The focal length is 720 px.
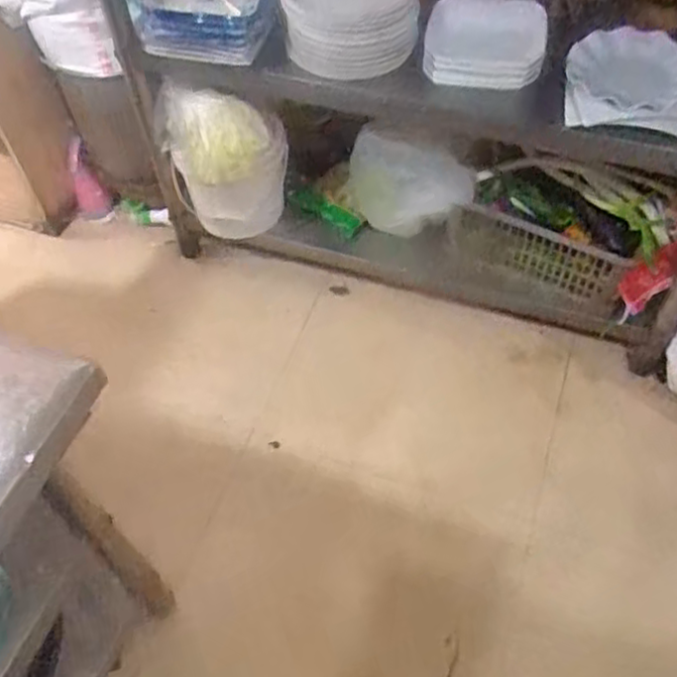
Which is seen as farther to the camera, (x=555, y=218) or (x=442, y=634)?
(x=555, y=218)

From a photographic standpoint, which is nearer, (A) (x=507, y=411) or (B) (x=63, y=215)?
(A) (x=507, y=411)

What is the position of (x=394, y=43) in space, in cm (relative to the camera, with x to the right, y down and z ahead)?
(10.6, -55.3, 134.6)

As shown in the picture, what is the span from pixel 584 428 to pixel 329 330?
24.29 inches

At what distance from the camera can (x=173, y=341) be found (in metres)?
1.643

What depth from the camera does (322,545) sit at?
58.56 inches

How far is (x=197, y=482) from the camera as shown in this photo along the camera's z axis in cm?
152.7

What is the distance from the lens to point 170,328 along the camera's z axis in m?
1.652

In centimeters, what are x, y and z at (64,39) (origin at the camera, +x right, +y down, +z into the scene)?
(-59.0, -64.6, 154.8)

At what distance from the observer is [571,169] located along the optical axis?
1486mm

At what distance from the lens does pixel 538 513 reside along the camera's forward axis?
4.912ft

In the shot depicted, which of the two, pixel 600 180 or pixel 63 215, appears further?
pixel 63 215

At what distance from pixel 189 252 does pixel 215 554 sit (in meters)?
0.773

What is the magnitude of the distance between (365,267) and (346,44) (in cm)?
54.3

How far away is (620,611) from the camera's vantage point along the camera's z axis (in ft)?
4.428

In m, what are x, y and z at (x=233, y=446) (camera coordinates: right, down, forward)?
(-0.229, 0.236, 1.576)

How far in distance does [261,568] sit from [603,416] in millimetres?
807

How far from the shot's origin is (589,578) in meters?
1.406

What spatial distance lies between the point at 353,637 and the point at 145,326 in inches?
31.30

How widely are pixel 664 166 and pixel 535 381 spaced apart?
20.86 inches

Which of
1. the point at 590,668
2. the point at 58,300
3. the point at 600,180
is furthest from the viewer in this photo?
the point at 58,300

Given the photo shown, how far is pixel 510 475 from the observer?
5.079 feet

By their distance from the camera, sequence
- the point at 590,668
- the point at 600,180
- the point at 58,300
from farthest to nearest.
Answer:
the point at 58,300, the point at 600,180, the point at 590,668
